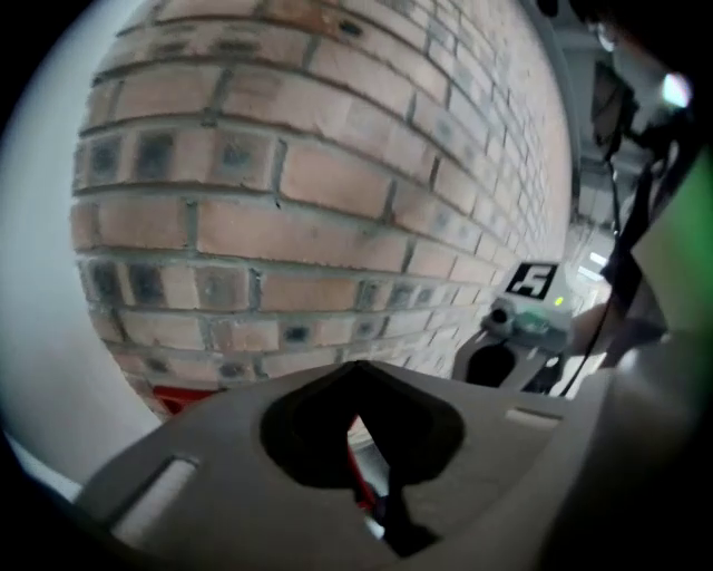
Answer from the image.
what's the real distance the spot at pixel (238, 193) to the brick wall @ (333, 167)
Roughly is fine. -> Looks like 9 cm.
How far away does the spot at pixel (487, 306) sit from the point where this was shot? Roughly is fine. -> Somewhere near 49 cm.
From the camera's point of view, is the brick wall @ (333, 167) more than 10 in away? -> no
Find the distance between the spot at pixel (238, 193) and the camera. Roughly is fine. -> The camera is 11 cm from the spot at pixel (238, 193).
